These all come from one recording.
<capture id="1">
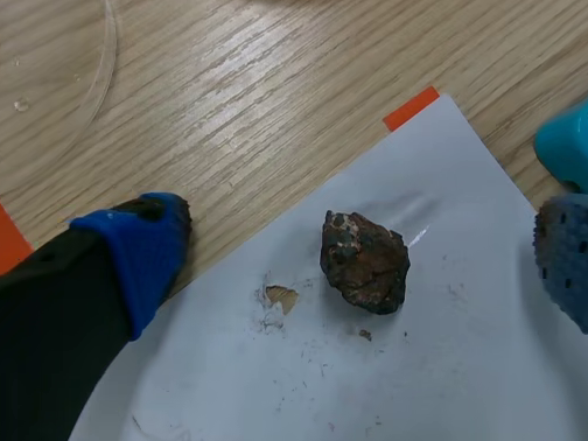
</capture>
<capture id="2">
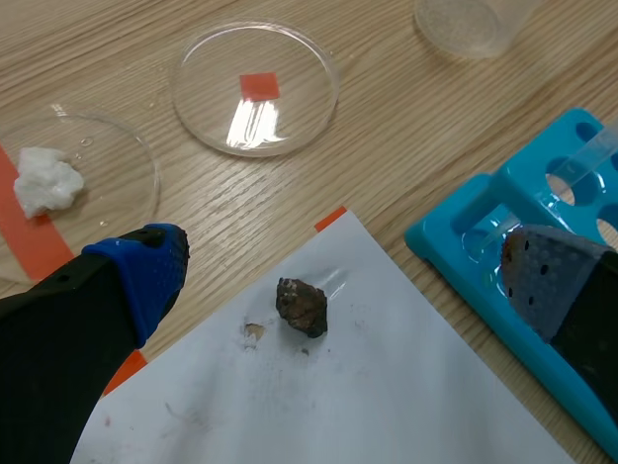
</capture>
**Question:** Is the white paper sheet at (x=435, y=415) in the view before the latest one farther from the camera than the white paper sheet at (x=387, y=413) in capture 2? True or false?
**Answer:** false

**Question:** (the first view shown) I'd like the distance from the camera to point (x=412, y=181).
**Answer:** 126 mm

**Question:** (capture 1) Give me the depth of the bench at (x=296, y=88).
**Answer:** 131 mm

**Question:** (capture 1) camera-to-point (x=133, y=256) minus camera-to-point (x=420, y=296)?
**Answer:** -27 mm

